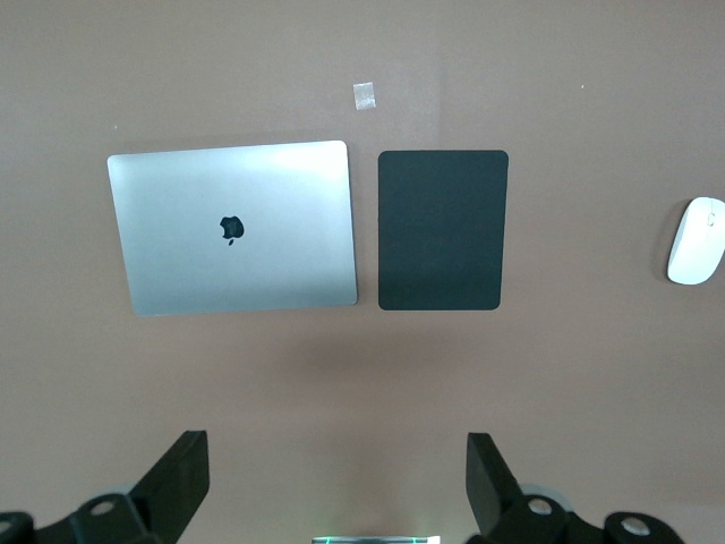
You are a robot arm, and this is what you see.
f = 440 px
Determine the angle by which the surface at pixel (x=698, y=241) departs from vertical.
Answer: about 82°
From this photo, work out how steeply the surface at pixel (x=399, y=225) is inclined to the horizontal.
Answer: about 0°
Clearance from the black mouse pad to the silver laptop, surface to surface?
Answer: about 3.1 centimeters
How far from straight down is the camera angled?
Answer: about 12°
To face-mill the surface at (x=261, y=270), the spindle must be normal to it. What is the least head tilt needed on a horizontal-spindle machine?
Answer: about 89°
